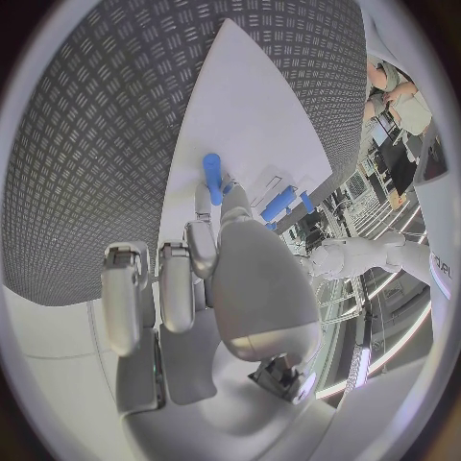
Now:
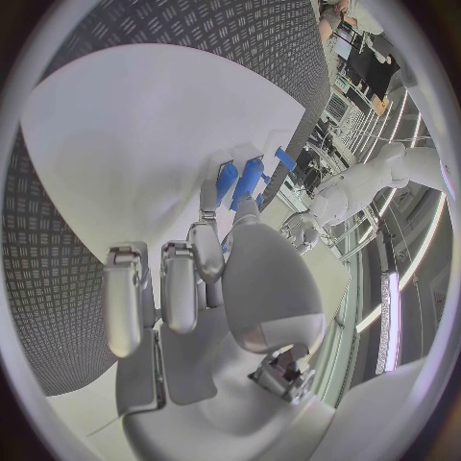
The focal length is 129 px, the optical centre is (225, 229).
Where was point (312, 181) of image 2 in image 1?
[314, 241]
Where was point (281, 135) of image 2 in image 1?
[309, 183]
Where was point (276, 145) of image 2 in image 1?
[303, 188]
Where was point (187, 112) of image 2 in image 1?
[277, 130]
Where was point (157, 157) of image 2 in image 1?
[251, 141]
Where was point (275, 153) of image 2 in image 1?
[300, 194]
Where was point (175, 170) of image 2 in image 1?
[251, 158]
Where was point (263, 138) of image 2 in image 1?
[299, 177]
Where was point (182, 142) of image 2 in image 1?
[265, 144]
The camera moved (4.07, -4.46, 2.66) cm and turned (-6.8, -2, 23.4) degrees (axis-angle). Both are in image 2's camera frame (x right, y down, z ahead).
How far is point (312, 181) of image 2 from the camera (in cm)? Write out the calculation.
Same point in image 1: (314, 241)
Lens distortion: too large to triangulate
Depth ≈ 152.2 cm
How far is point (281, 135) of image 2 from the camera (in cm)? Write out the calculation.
Same point in image 1: (309, 183)
Lens distortion: too large to triangulate
Depth ≈ 20.5 cm
